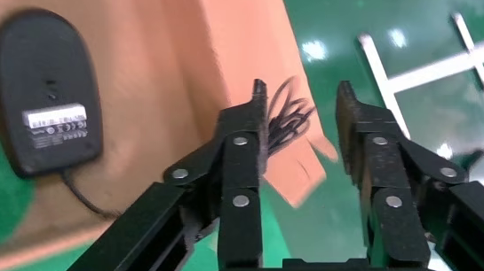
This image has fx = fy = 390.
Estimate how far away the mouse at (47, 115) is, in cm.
27.4
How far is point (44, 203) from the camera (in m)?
0.260
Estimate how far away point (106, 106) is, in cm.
30.2
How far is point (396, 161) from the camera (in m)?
0.096
